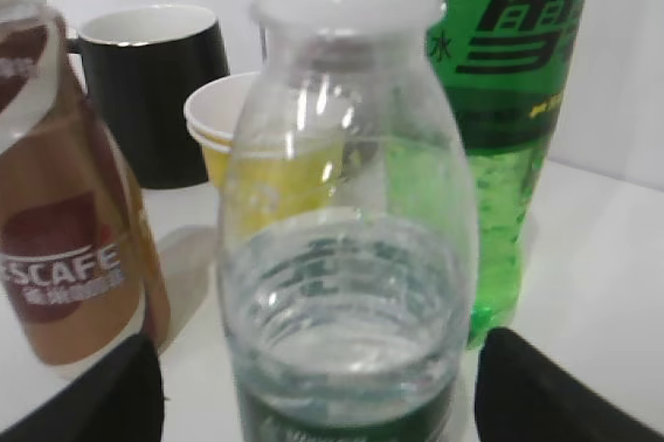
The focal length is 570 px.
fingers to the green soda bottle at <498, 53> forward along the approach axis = 0.072 m
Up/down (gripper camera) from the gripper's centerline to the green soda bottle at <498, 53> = up
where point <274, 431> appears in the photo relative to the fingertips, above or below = below
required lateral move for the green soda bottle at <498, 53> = right
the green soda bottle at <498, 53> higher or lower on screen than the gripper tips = higher
